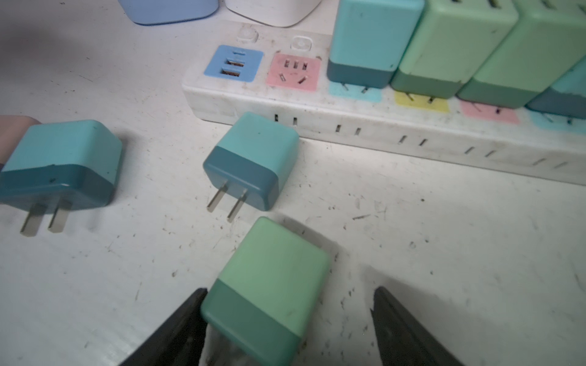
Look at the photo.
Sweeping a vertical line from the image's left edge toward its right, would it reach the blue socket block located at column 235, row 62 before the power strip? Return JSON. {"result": "yes"}
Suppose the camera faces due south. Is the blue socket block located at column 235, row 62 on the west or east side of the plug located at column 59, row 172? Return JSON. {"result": "west"}
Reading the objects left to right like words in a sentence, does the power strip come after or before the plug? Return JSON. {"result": "after"}
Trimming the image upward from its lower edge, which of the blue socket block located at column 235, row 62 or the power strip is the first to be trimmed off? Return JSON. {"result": "the power strip"}
